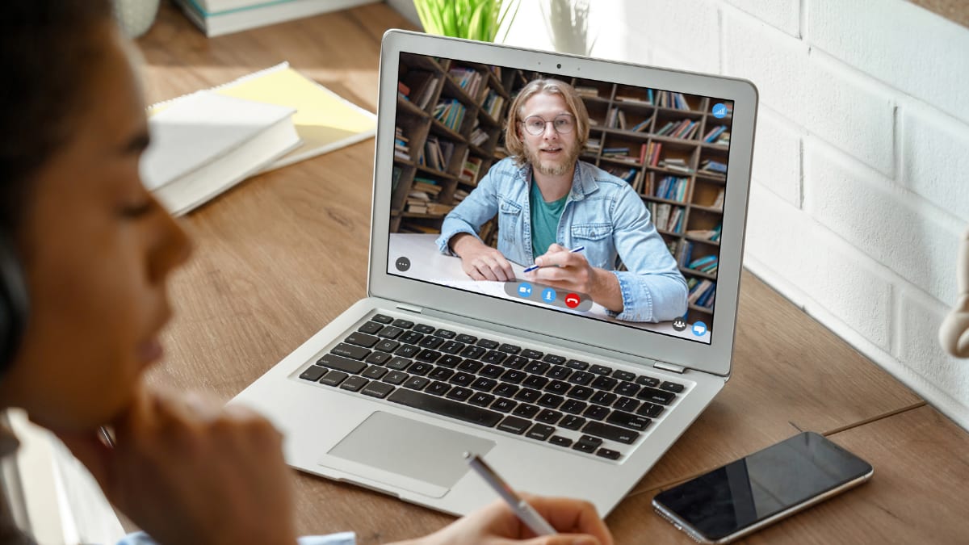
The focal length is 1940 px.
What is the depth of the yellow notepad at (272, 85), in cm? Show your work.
Edge pixels: (152, 108), (376, 125)
True size across the line of sight: about 22.1 cm
Size in pixels = sqrt((376 - 152)^2 + (125 - 108)^2) = 225 px
Depth = focal length * true size / size in pixels = 1940 * 22.1 / 225 = 190.6 cm
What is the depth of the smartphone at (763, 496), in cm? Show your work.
Edge pixels: (674, 526), (850, 451)
True size across the line of sight: about 13.2 cm
Size in pixels = sqrt((850 - 674)^2 + (526 - 451)^2) = 191 px
Depth = focal length * true size / size in pixels = 1940 * 13.2 / 191 = 134.1 cm
